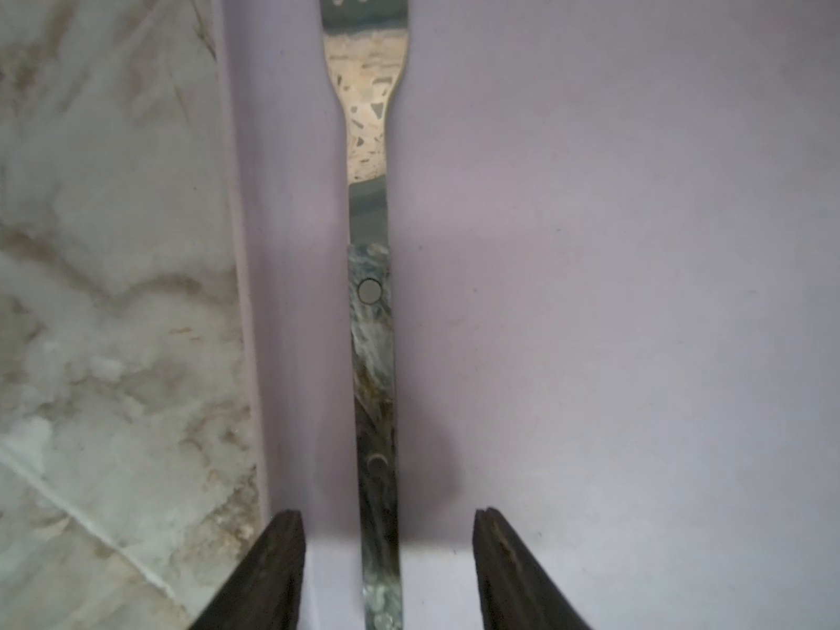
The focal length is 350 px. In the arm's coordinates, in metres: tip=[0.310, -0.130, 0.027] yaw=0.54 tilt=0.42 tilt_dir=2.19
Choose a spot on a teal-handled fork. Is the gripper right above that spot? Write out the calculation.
Teal-handled fork: pixel (365, 31)
Where the gripper would land: (395, 511)
Error right in the image ≈ -0.007 m
Error up in the image ≈ 0.122 m
Image right, in the arm's axes = (cos(yaw), sin(yaw)) = (cos(0.54), sin(0.54)) = (0.858, 0.514)
Image up, in the arm's axes = (-sin(yaw), cos(yaw)) = (-0.514, 0.858)
Move = error right × image right + error up × image up = -0.007 × (0.858, 0.514) + 0.122 × (-0.514, 0.858) = (-0.069, 0.101) m
Goal = tip + move = (0.310, -0.130) + (-0.069, 0.101) = (0.241, -0.029) m
Length of the move = √((-0.069)² + 0.101²) = 0.122 m
Lined up (within 0.02 m)? 0.122 ≥ 0.02, so no
